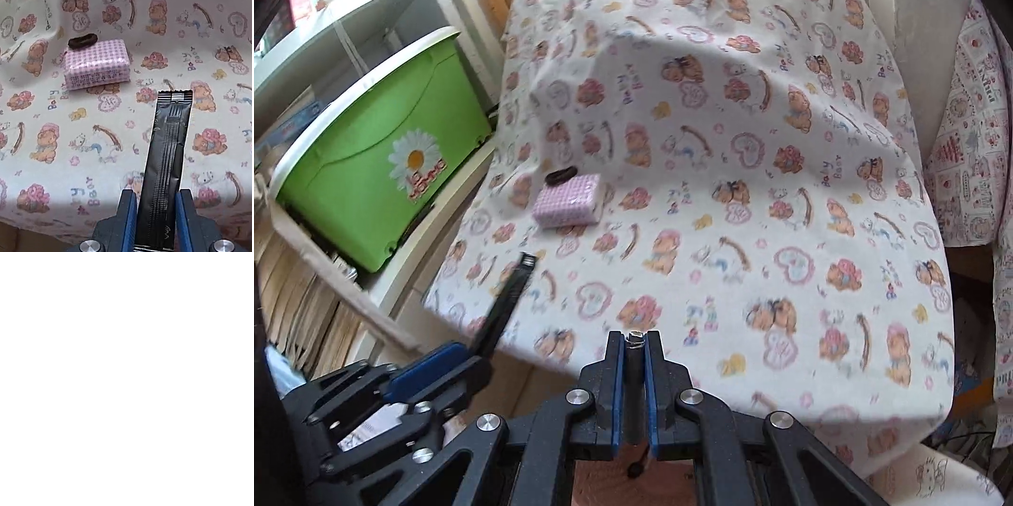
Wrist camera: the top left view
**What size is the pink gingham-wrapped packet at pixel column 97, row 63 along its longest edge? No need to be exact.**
~71 millimeters

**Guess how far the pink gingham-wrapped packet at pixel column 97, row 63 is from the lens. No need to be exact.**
~270 millimeters

